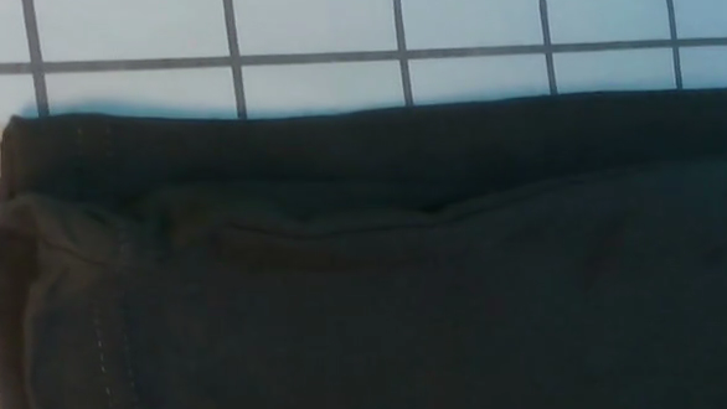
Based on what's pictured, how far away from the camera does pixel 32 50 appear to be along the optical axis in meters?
0.227

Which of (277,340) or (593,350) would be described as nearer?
(277,340)

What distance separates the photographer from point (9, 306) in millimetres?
216

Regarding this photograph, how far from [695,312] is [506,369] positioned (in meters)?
0.066

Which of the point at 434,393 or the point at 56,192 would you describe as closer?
the point at 56,192

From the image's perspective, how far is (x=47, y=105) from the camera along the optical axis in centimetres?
22.8

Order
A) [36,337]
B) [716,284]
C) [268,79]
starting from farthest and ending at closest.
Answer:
1. [716,284]
2. [268,79]
3. [36,337]

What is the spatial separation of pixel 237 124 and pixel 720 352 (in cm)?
15.3

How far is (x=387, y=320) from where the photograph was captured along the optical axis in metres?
0.259

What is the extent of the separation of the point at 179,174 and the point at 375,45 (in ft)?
0.208

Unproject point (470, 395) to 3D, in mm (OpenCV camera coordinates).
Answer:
(26, 46, 269)

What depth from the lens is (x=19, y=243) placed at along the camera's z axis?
216 millimetres

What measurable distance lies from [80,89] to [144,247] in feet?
0.119

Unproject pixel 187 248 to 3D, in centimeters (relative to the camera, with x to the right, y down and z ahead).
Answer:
(-3.7, 0.9, 23.1)

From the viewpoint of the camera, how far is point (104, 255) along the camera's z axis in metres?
0.220

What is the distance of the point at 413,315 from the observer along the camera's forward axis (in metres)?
0.263

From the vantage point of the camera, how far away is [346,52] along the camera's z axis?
0.881 ft

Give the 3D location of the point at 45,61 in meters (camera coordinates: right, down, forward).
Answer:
(-0.065, -0.029, 0.228)

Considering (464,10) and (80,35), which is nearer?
(80,35)

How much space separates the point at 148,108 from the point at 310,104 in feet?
0.132

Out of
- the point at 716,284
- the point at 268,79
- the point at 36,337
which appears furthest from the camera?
the point at 716,284

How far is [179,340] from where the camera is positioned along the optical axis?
0.750ft

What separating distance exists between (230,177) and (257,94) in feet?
0.072
